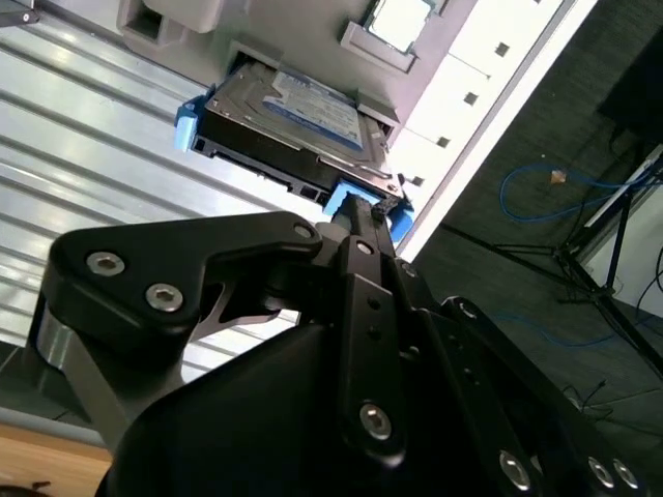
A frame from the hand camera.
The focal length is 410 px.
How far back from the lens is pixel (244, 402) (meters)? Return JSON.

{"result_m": 0.065}

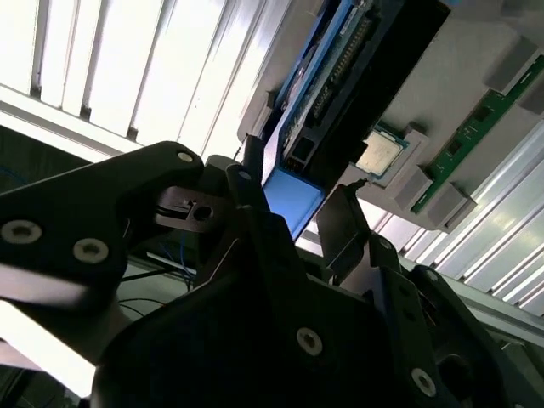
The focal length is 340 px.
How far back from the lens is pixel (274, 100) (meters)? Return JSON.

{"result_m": 0.250}

